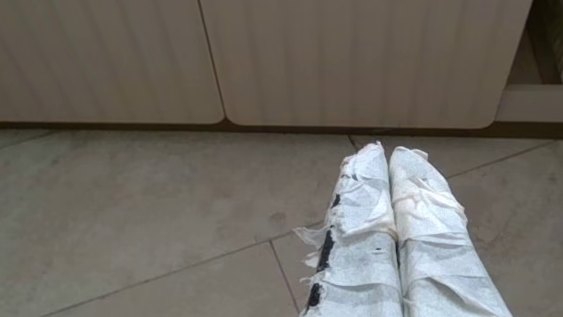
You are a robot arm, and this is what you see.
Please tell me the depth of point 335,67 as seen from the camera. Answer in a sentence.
The depth of point 335,67 is 841 mm.
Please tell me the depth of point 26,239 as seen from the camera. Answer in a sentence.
The depth of point 26,239 is 914 mm.
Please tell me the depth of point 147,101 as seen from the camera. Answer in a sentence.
The depth of point 147,101 is 934 mm.
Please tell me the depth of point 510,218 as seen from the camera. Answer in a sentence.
The depth of point 510,218 is 863 mm.
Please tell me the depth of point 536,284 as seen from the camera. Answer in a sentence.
The depth of point 536,284 is 789 mm.
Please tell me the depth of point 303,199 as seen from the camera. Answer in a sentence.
The depth of point 303,199 is 918 mm.
